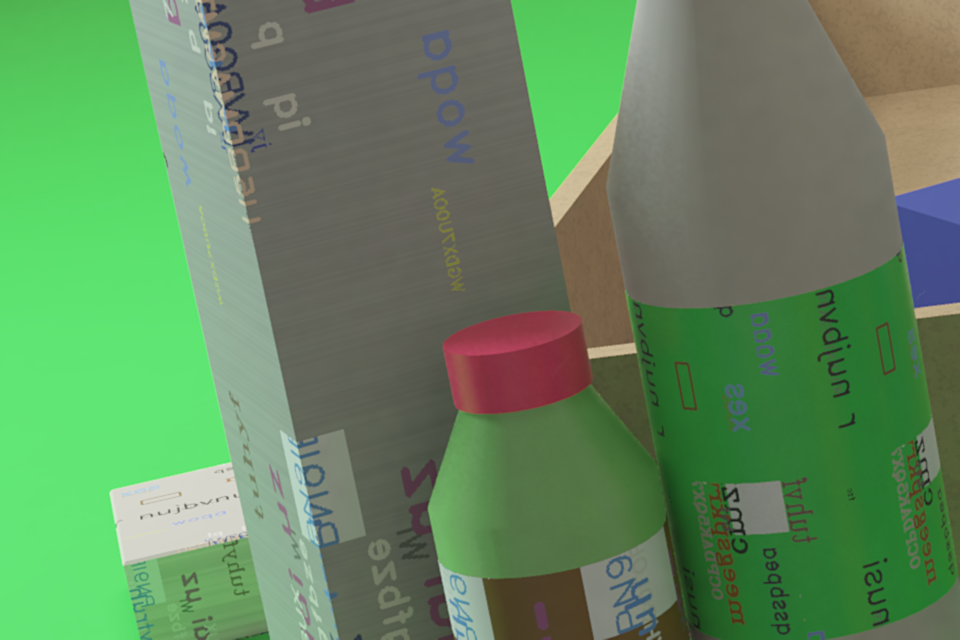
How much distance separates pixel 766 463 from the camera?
0.72 m

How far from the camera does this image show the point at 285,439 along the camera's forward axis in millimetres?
758

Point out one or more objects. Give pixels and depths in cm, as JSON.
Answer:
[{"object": "bottle", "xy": [547, 496], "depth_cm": 71.5}]

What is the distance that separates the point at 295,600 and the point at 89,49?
1.19m

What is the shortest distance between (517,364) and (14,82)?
47.63 inches

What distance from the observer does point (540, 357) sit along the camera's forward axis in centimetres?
71.6

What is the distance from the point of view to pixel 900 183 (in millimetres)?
1259

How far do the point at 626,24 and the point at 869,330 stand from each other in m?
0.99

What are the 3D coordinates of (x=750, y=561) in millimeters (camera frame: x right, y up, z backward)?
(57, -51, -725)

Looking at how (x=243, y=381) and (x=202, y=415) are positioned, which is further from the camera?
(x=202, y=415)

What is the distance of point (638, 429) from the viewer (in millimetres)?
844

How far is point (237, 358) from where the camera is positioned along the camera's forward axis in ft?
2.57

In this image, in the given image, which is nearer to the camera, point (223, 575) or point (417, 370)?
point (417, 370)

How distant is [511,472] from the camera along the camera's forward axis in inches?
28.23

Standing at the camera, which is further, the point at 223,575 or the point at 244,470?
the point at 223,575

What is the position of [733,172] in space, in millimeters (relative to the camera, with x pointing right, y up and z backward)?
(52, 30, -702)

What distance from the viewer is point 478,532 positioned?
0.72 meters

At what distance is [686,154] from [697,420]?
5.7 centimetres
